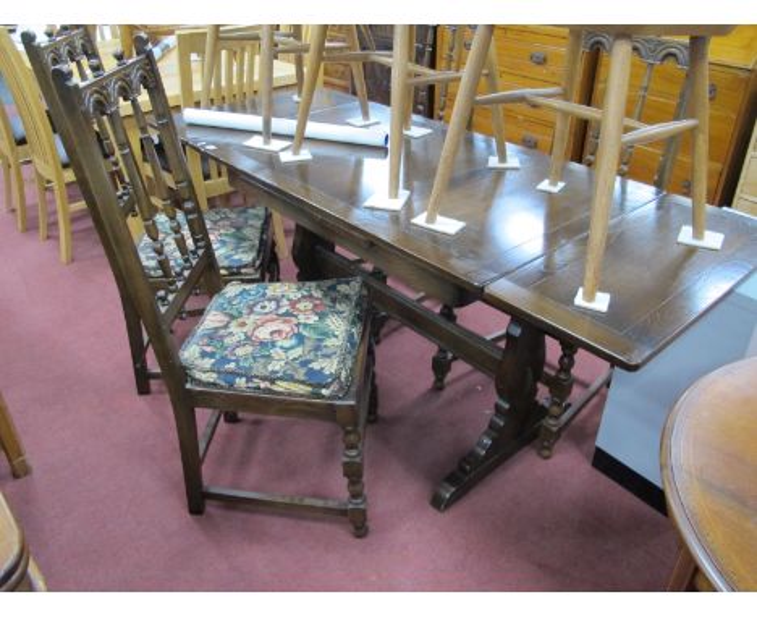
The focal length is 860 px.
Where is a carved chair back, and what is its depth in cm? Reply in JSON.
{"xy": [131, 191], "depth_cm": 163.5}
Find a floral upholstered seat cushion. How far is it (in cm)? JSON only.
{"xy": [279, 338], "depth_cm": 171.2}
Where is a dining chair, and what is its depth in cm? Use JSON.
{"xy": [236, 317], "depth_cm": 178.5}
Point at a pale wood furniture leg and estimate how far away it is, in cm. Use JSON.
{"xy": [605, 164], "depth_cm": 135.3}
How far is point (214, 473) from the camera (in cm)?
199.2
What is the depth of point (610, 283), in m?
1.439
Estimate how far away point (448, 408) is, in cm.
220.0
